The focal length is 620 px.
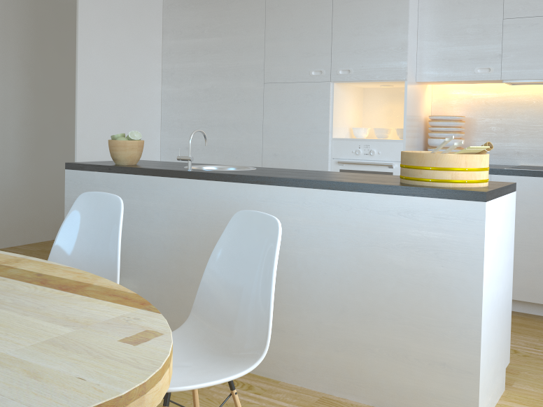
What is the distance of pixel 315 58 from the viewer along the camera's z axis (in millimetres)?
4701

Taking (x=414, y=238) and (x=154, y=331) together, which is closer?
(x=154, y=331)

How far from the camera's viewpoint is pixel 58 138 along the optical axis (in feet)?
20.6

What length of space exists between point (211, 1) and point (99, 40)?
101 centimetres

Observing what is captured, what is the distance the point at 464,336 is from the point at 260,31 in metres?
3.23

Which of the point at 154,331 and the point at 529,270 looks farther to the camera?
the point at 529,270

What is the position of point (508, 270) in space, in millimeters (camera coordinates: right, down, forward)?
(1072, 303, 2842)

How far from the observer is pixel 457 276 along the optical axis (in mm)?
2475

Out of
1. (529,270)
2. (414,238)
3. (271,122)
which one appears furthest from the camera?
(271,122)

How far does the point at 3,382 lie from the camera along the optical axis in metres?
1.08

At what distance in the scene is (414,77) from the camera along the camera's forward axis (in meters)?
4.48

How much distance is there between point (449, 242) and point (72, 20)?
5.12m

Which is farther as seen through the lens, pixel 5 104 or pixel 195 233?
pixel 5 104

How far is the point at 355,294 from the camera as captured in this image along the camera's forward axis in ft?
8.92

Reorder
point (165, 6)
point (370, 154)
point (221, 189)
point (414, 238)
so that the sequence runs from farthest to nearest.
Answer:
point (165, 6), point (370, 154), point (221, 189), point (414, 238)

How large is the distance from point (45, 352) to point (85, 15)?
13.3 feet

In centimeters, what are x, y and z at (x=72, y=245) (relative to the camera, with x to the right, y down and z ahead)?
(-81, 17, 254)

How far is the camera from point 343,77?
15.1 ft

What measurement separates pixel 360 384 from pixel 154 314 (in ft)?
4.96

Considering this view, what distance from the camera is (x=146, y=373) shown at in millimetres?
1132

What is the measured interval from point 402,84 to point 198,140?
181 cm

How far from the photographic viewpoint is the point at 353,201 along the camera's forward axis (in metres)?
2.68

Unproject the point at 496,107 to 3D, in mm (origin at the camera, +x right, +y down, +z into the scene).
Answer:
(1687, -721, 4605)
